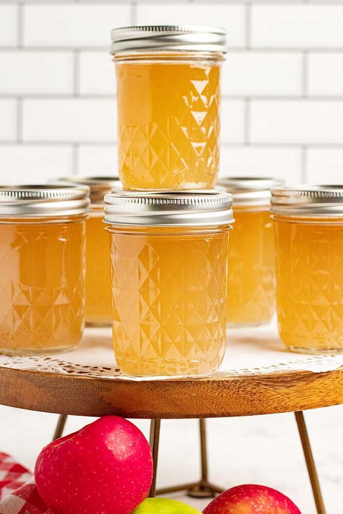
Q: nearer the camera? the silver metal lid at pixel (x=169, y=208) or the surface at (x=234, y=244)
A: silver metal lid at pixel (x=169, y=208)
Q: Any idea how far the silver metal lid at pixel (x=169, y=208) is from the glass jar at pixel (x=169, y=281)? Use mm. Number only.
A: 40
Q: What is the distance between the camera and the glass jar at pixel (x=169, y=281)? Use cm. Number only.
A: 65.3
